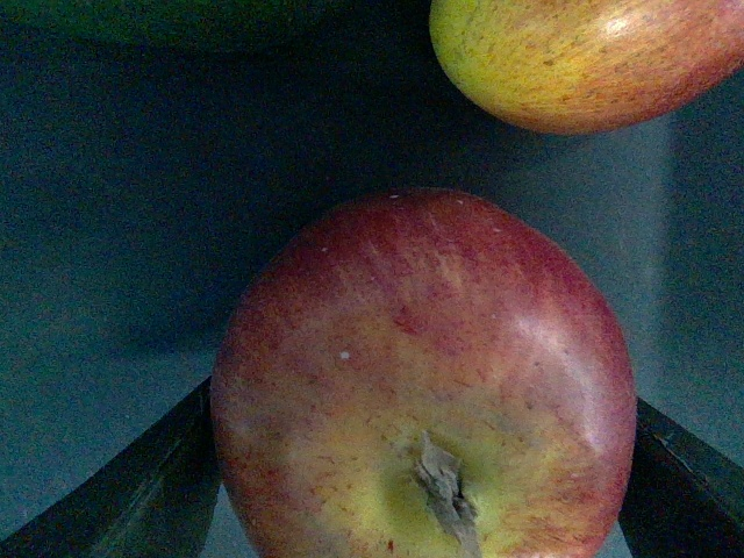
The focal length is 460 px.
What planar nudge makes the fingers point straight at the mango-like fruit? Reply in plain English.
Translate 3.0 cm right and 6.4 cm up.
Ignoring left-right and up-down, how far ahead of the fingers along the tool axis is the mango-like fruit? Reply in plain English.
Around 1.1 cm forward.
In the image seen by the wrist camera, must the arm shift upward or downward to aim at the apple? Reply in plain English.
Camera frame says up.
